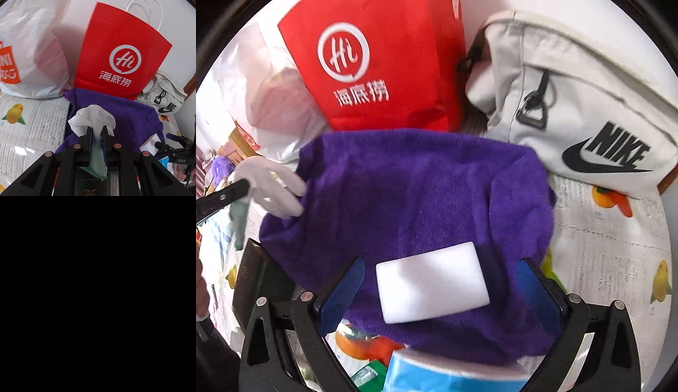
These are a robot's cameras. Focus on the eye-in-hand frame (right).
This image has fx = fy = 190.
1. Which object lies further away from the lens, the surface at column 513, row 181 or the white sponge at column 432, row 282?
the surface at column 513, row 181
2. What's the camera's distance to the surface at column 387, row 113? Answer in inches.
8.4 inches
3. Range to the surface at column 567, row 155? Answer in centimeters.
16.3 centimeters
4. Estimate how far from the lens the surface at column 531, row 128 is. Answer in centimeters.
16.5 centimeters
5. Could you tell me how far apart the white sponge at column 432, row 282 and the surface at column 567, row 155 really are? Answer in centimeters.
18.4 centimeters
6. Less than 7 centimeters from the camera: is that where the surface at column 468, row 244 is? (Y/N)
N
